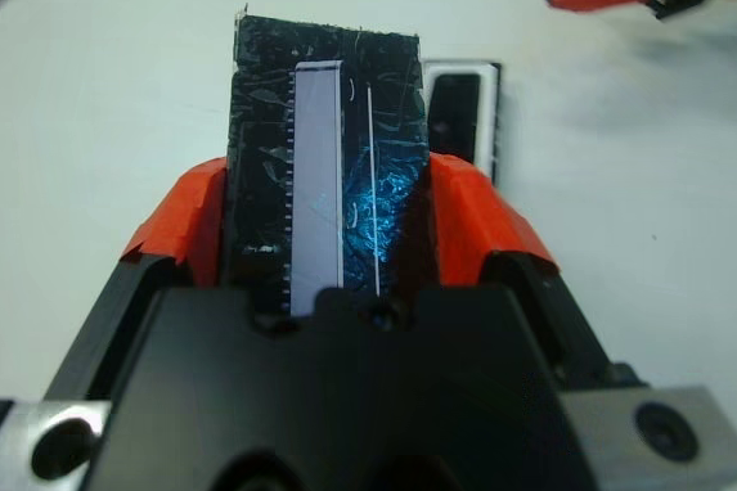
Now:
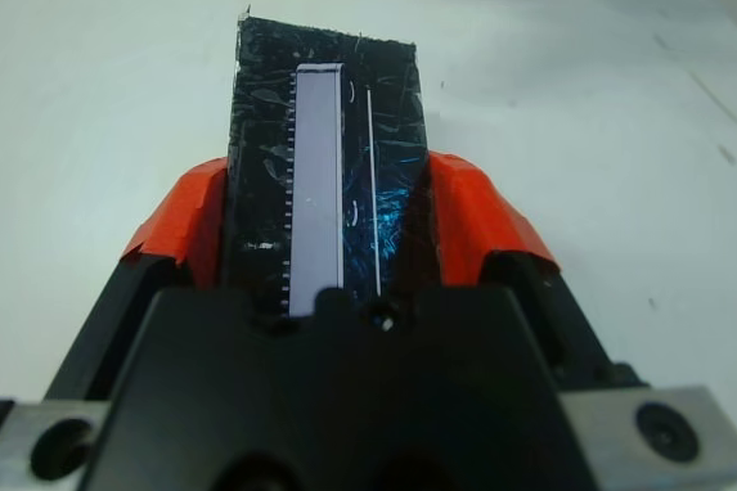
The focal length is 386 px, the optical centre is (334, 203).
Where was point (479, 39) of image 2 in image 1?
[598, 54]
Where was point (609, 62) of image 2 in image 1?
[707, 83]
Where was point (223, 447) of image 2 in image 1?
on the gripper
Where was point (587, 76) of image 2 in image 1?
[680, 91]
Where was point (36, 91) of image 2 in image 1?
hidden
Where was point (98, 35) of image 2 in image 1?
hidden
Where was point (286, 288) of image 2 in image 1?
moved
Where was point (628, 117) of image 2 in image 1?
[700, 126]
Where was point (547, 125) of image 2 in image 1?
[626, 123]
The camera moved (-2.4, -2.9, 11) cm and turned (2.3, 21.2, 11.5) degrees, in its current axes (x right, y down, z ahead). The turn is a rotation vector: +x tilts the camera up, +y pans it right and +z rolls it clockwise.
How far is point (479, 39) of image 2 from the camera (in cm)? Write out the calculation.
In image 1: (598, 54)
Lens distortion: small
Without the rotation = (598, 54) rotated by (-2.3, -21.2, -11.5) degrees = (396, 62)
Parallax in x = 396 − 479 = -83 px
Pixels from centre = 396 − 334 = 62 px
Depth = (focal length × move right − pixels from centre × move ahead) / parallax = (386 × (-2.4) − 62 × 11) / (-83) = (-926.4 − 682) / (-83) = -1608.4 / (-83) = 19.4 cm
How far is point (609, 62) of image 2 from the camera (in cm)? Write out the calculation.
In image 1: (707, 83)
Lens distortion: too large to triangulate
Depth ≈ 19.1 cm
